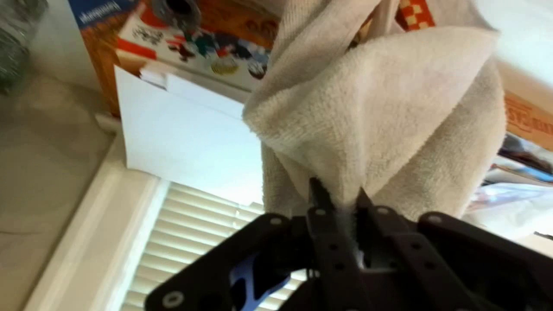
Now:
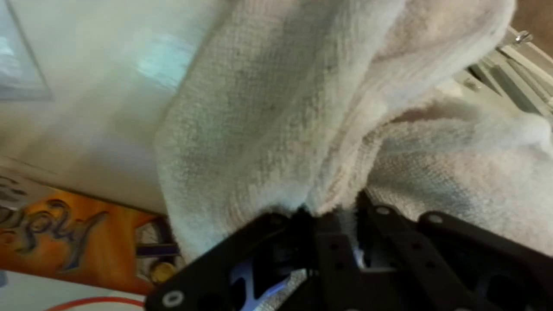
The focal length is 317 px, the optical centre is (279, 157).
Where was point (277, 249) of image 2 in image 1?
on the gripper
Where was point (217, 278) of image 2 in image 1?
on the gripper
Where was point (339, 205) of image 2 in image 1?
moved
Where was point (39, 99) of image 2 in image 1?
out of view
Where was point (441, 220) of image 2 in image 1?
on the gripper
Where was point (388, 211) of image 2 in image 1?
on the gripper
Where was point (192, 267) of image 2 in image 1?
on the gripper
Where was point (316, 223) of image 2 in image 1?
on the gripper
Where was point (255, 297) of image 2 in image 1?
on the gripper
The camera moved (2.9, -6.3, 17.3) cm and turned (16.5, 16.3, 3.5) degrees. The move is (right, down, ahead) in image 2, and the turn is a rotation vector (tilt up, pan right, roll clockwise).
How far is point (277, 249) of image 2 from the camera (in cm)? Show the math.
Match in image 1: it moves with the camera, so can't triangulate
Estimated depth ≈ 11.6 cm
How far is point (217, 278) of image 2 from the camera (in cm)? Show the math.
Match in image 1: it moves with the camera, so can't triangulate
Estimated depth ≈ 9.1 cm
